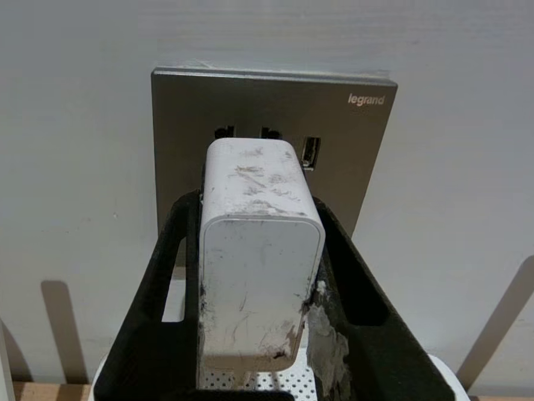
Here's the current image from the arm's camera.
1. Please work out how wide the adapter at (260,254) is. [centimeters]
3.1
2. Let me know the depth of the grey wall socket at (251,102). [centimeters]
14.0
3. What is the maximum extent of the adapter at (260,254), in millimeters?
72
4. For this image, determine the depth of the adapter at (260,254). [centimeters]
9.8
